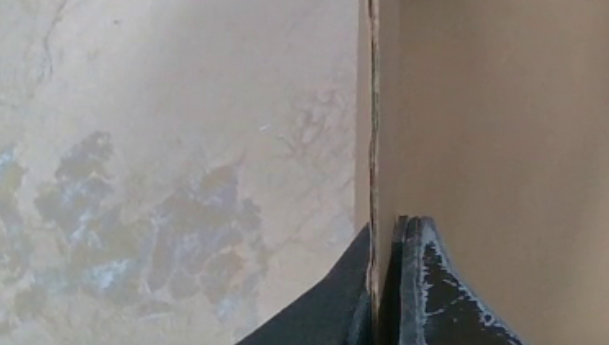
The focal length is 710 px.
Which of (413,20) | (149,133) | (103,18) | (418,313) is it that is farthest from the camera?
(103,18)

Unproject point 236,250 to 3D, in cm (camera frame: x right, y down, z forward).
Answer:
(-3.7, 4.4, 42.4)

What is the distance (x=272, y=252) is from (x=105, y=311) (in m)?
0.096

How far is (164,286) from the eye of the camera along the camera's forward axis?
0.423m

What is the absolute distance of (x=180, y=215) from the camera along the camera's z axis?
43.6 cm

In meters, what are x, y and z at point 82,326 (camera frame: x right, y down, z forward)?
(-0.118, 0.083, 0.423)

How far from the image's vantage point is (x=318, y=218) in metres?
0.422

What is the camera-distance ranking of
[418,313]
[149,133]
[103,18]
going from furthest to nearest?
1. [103,18]
2. [149,133]
3. [418,313]

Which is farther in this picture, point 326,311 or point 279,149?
point 279,149

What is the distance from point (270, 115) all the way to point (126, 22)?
0.122 m

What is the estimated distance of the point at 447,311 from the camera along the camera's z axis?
0.093 metres

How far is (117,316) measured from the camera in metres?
0.422

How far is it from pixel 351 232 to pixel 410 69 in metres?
0.103

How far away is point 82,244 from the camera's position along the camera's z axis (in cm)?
44.0

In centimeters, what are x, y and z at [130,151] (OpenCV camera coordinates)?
(-10.3, -1.4, 45.5)

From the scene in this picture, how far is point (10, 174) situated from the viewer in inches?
18.20

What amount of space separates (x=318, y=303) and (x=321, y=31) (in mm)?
381

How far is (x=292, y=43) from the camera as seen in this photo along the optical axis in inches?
18.27

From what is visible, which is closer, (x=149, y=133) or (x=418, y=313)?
(x=418, y=313)

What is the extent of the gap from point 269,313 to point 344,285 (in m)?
0.309

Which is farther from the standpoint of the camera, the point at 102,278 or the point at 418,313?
the point at 102,278

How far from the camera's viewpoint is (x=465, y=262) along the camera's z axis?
15.25 inches

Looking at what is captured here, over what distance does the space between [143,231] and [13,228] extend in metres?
0.075
